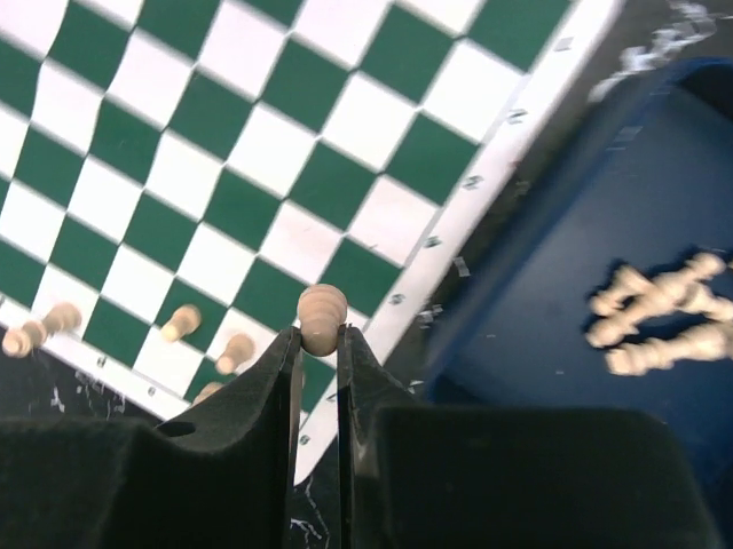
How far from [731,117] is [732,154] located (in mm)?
18

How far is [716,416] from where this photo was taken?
0.275 metres

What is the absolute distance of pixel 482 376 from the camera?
0.928 feet

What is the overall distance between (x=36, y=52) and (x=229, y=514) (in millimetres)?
298

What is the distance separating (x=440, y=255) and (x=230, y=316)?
126 millimetres

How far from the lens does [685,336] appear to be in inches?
9.98

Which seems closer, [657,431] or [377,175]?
[657,431]

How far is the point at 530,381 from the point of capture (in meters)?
0.281

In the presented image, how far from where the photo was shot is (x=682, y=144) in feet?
0.788

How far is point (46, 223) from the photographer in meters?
0.285

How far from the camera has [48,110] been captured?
265 millimetres

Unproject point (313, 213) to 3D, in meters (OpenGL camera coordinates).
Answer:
(-0.029, 0.033, -0.267)

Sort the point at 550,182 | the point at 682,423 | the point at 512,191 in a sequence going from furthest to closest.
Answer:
the point at 682,423, the point at 512,191, the point at 550,182

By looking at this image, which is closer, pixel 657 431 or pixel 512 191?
pixel 657 431

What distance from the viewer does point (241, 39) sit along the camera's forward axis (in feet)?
0.808

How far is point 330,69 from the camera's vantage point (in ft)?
0.808

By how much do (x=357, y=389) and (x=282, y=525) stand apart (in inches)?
1.11

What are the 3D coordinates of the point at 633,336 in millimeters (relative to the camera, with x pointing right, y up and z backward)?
(140, -33, -266)

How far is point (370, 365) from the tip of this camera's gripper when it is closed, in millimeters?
42

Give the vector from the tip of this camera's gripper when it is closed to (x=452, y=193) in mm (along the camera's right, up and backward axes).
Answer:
(58, 60, -109)

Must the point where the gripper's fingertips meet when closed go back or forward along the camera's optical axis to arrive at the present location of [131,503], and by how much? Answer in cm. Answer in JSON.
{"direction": "back", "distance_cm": 11.4}

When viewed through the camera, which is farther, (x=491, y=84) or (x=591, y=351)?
(x=591, y=351)

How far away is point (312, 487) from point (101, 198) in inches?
8.68

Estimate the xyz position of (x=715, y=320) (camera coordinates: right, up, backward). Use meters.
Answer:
(0.176, -0.023, -0.256)

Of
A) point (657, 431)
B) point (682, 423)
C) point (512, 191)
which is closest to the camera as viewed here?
point (657, 431)

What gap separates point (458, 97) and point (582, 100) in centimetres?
5.8

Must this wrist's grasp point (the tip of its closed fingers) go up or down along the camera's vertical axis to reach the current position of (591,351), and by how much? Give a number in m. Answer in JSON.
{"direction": "down", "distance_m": 0.023}
